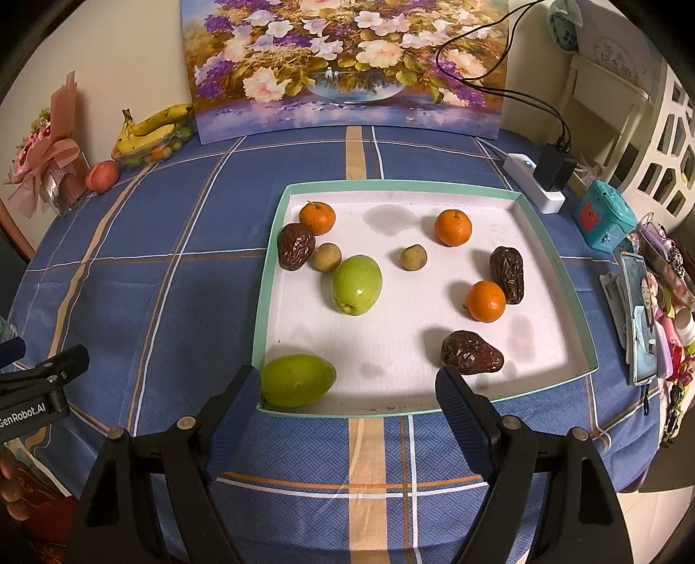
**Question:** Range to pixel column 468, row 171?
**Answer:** Approximately 33.0 centimetres.

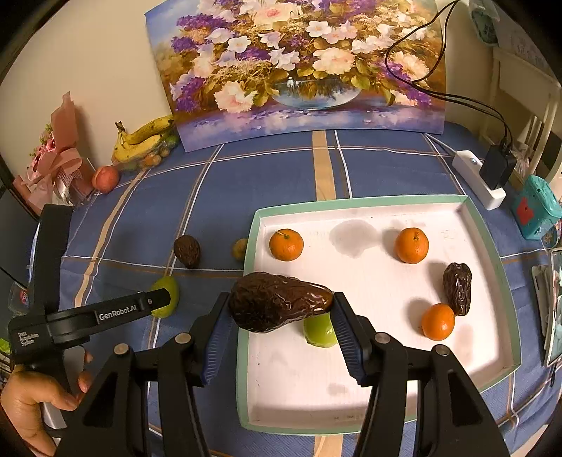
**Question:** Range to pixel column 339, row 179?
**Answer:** Approximately 28.8 centimetres.

